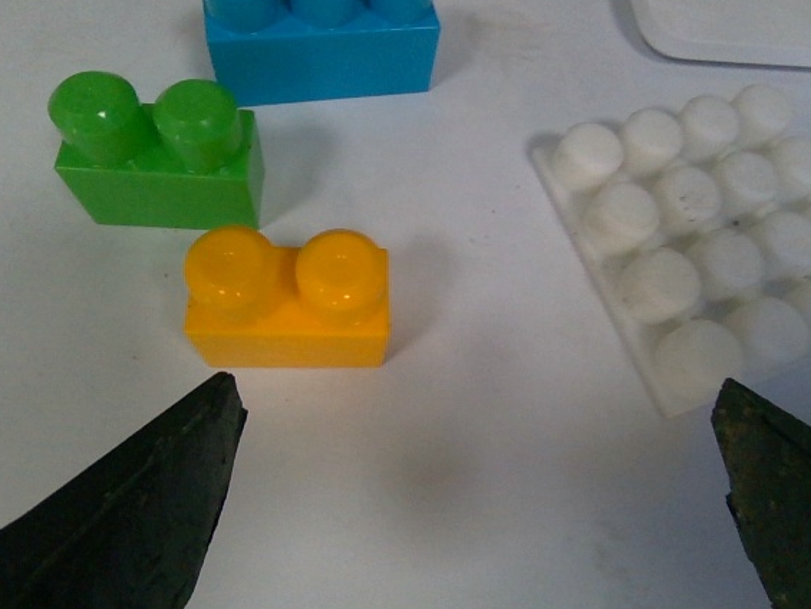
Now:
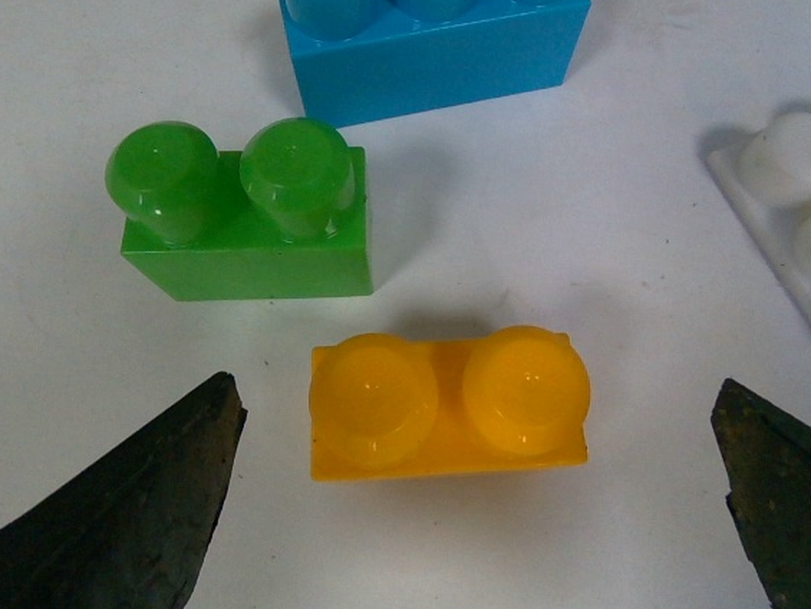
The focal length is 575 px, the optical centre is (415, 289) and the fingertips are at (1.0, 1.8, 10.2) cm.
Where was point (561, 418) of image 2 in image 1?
[360, 284]
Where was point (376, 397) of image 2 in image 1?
[230, 262]
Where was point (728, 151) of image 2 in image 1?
[545, 149]
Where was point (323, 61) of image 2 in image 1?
[233, 48]
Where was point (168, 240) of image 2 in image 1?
[95, 164]
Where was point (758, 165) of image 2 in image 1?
[561, 159]
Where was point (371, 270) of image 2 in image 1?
[258, 211]
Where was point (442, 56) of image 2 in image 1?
[328, 56]
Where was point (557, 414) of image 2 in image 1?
[357, 281]
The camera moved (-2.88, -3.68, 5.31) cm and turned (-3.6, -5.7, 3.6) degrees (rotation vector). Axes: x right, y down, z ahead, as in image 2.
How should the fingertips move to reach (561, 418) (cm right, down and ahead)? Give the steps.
Same point in image 1: (360, 284)
Lens distortion: small
Without the rotation = (360, 284) rotated by (3.6, 5.7, -3.6) degrees = (416, 250)
Shift in y = 250 − 418 = -168 px
Pixels from centre = 250 − 289 = -39 px
Depth = (focal length × move down − pixels from centre × move ahead) ÷ shift = (575 × (-3.68) − (-39) × 5.31) ÷ (-168) = (-2116 − (-207.09)) ÷ (-168) = -1908.91 ÷ (-168) = 11.4 cm
Right of the camera = (x − centre x) × depth ÷ focal length = (561 − 415) × 11.4 ÷ 575 = 2.9 cm
Down from the camera = (y − centre y) × depth ÷ focal length = (418 − 289) × 11.4 ÷ 575 = 2.6 cm
Offset = (right, down, depth) − fingertips = (2.9, 2.6, 11.4) − (1.0, 1.8, 10.2) = (1.9, 0.8, 1.2) cm
Between the fingers? maybe
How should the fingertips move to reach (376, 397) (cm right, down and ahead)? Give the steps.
Same point in image 1: (230, 262)
Lens distortion: small
Without the rotation = (230, 262) rotated by (3.6, 5.7, -3.6) degrees = (288, 237)
Shift in y = 237 − 397 = -160 px
Pixels from centre = 237 − 289 = -52 px
Depth = (focal length × move down − pixels from centre × move ahead) ÷ shift = (575 × (-3.68) − (-52) × 5.31) ÷ (-160) = (-2116 − (-276.12)) ÷ (-160) = -1839.88 ÷ (-160) = 11.5 cm
Right of the camera = (x − centre x) × depth ÷ focal length = (376 − 415) × 11.5 ÷ 575 = -0.8 cm
Down from the camera = (y − centre y) × depth ÷ focal length = (397 − 289) × 11.5 ÷ 575 = 2.2 cm
Offset = (right, down, depth) − fingertips = (-0.8, 2.2, 11.5) − (1.0, 1.8, 10.2) = (-1.8, 0.4, 1.3) cm
Between the fingers? maybe
